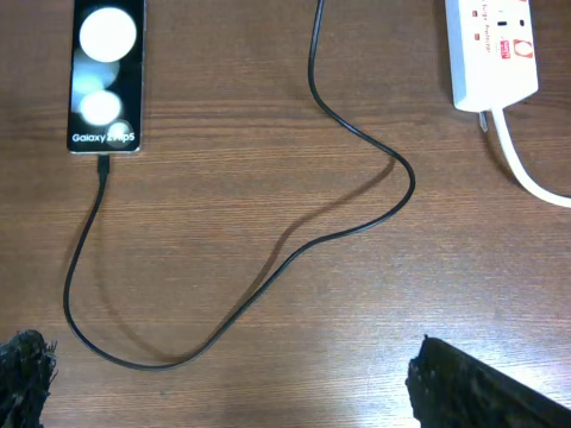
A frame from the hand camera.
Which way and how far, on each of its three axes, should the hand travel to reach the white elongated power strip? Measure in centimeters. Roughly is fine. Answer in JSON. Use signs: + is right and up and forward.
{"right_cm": 23, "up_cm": 6, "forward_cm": 30}

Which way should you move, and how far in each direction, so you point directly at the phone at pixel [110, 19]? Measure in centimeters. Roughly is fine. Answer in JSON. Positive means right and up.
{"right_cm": -13, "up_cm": 9}

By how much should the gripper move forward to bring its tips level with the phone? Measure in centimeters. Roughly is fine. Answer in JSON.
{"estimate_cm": 35}

